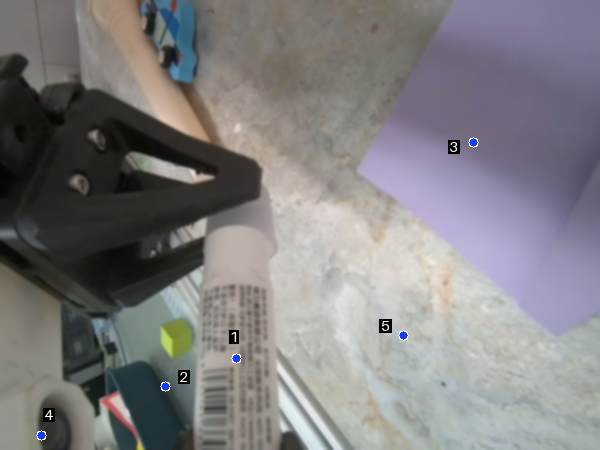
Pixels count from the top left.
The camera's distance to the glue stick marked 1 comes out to 0.082 metres.
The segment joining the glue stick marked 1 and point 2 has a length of 0.486 metres.
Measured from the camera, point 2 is 0.468 metres away.
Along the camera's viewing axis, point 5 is 0.194 metres out.
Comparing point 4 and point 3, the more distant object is point 3.
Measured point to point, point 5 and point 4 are 0.179 metres apart.
